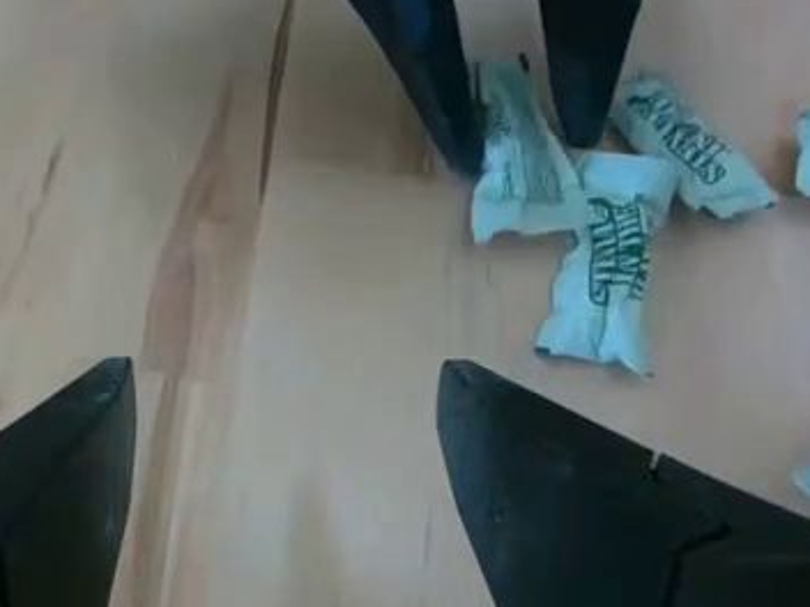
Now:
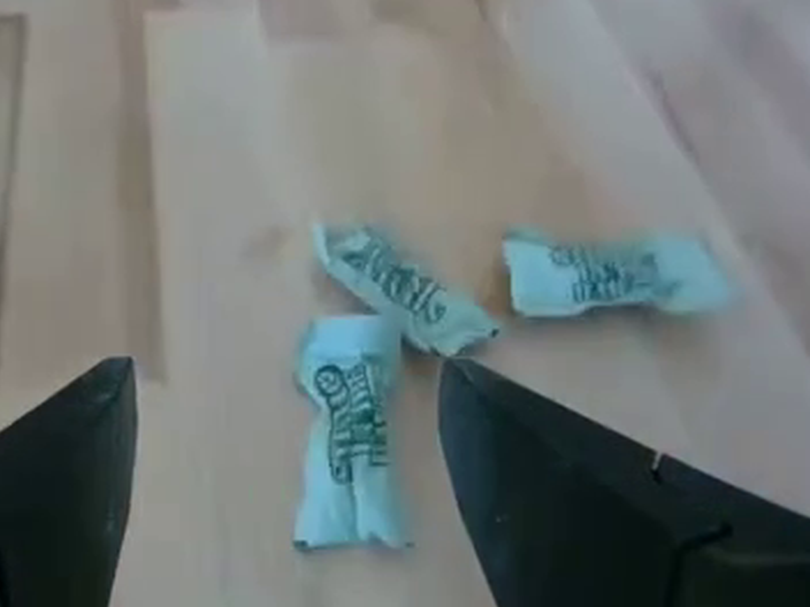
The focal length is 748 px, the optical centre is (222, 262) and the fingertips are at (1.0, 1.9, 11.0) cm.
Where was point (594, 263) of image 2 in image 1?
out of view
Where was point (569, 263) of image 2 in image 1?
out of view
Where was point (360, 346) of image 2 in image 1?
[635, 186]
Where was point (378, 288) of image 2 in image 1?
[659, 137]
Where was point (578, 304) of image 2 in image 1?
out of view
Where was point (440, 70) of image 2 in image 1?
out of view
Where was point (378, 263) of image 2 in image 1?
[665, 113]
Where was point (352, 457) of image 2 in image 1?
[612, 284]
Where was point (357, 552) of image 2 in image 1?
[595, 370]
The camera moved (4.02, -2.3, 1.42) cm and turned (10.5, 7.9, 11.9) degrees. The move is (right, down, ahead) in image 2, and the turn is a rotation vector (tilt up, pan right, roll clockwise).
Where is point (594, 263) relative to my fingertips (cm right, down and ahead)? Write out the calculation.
In image 1: out of view, so can't triangulate
Estimated depth ≈ 20.5 cm
Right of the camera = (x - centre x) * depth / focal length = (594 - 222) * 20.5 / 748 = 10.2 cm
Down from the camera = (y - centre y) * depth / focal length = (263 - 262) * 20.5 / 748 = 0.0 cm
From the fingertips = (right, down, depth) - fingertips = (10.2, 0.0, 20.5) - (1.0, 1.9, 11.0) = (9.2, -1.9, 9.5) cm
Is that point where the fingertips would close? no
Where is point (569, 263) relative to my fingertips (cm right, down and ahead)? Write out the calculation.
In image 1: out of view, so can't triangulate
Estimated depth ≈ 20.4 cm
Right of the camera = (x - centre x) * depth / focal length = (569 - 222) * 20.4 / 748 = 9.5 cm
Down from the camera = (y - centre y) * depth / focal length = (263 - 262) * 20.4 / 748 = 0.0 cm
From the fingertips = (right, down, depth) - fingertips = (9.5, 0.0, 20.4) - (1.0, 1.9, 11.0) = (8.5, -1.9, 9.4) cm
Is that point where the fingertips would close? no
